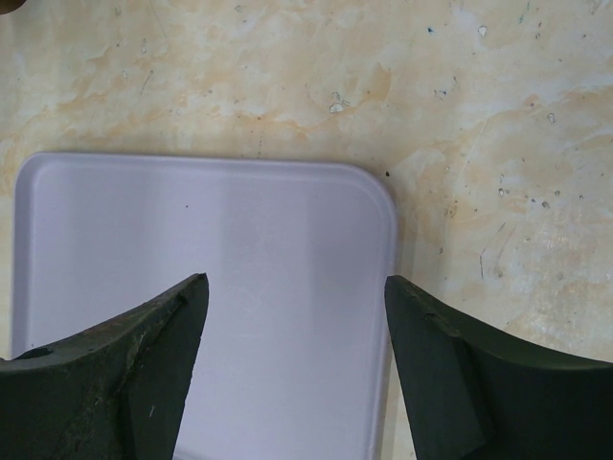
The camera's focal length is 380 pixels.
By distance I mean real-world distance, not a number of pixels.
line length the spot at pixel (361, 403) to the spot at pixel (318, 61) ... 0.20 meters
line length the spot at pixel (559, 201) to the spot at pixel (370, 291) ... 0.10 meters
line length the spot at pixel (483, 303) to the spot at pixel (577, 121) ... 0.10 meters
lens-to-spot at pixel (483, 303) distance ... 0.19 meters
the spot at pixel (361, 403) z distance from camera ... 0.22 meters
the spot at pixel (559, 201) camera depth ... 0.18 meters
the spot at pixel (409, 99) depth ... 0.20 meters
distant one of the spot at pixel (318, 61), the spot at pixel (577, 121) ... the spot at pixel (318, 61)
